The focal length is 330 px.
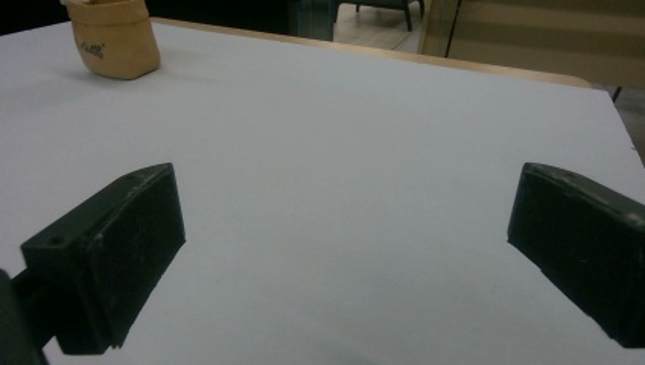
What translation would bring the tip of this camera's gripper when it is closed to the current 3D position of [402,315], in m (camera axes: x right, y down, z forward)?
(0.027, 0.054, 0.037)

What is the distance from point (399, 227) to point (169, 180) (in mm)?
142

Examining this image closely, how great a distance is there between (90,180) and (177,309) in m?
0.135

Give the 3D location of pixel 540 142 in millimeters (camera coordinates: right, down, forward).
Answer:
(175, -32, 263)

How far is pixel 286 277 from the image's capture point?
0.167 m

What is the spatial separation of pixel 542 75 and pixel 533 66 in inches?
44.67

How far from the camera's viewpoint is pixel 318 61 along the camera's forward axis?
0.420m

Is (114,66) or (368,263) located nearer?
(368,263)

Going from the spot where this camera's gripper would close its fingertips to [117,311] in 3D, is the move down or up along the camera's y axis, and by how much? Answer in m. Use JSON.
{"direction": "down", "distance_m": 0.017}

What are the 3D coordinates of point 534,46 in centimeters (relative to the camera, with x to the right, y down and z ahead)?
(84.6, -54.1, 130.6)

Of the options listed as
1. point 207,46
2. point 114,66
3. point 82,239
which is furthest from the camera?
point 207,46

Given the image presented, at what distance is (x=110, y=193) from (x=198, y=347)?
9.9 cm

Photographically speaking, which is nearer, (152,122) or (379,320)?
(379,320)

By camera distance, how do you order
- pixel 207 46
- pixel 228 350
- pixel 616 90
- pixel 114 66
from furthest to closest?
pixel 616 90 → pixel 207 46 → pixel 114 66 → pixel 228 350

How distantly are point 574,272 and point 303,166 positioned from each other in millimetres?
185

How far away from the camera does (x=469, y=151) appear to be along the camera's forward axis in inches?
10.02

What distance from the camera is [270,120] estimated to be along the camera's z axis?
296mm

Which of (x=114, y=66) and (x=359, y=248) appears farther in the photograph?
(x=114, y=66)

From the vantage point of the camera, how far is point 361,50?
1.684 feet

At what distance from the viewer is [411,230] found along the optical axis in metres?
0.191

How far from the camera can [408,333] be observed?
14.2 centimetres

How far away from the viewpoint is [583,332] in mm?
141

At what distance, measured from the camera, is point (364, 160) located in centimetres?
24.7

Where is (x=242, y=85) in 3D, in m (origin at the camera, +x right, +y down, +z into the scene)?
(-0.086, -0.105, 0.360)

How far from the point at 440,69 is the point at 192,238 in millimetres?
346

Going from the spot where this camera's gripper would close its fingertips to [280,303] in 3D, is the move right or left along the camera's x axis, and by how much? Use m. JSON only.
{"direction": "left", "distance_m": 0.028}

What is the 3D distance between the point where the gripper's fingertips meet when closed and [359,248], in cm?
7.6
